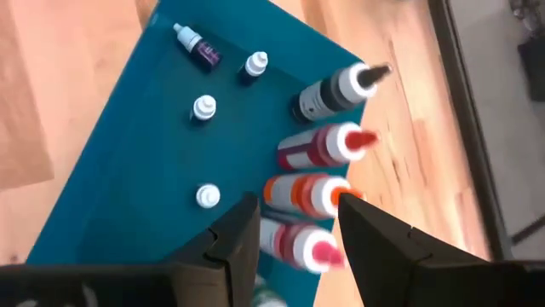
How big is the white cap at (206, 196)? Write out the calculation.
Actual span ≈ 2.1 cm
Edges: (199, 204), (216, 187)
Span in pixels = √((216 - 199)² + (204 - 187)²) = 24 px
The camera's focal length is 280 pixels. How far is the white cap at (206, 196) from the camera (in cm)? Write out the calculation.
Distance from the camera = focal length × actual span / span in pixels = 280 × 2.1 / 24 = 24.5 cm
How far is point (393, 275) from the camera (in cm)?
6.6
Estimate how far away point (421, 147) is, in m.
0.375
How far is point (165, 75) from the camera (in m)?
0.246
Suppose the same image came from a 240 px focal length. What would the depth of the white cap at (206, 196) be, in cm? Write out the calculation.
Distance from the camera = focal length × actual span / span in pixels = 240 × 2.1 / 24 = 21.0 cm
